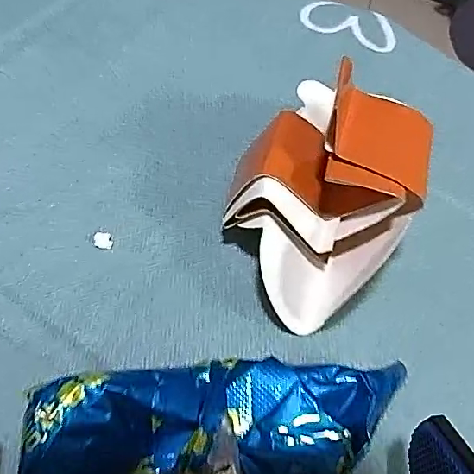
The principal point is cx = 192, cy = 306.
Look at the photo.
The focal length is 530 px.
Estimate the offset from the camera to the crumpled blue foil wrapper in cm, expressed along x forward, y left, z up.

(10.3, 0.0, -3.2)

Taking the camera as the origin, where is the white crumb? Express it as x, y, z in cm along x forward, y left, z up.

(14.9, 2.6, 1.2)

